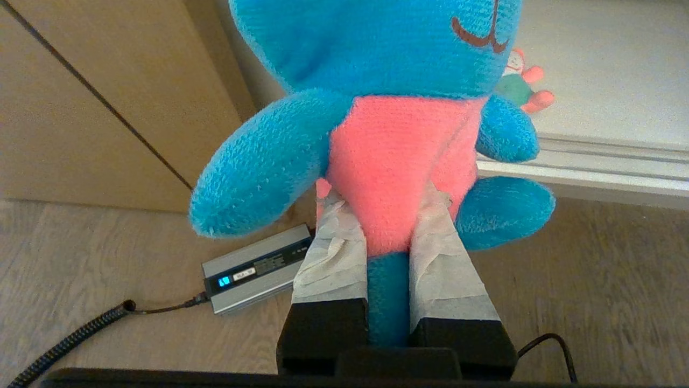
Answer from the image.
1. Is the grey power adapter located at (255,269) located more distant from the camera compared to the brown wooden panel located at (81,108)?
yes
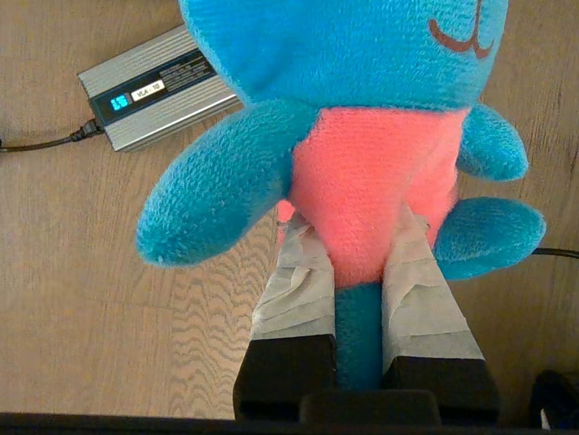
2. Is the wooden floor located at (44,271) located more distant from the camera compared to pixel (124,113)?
yes
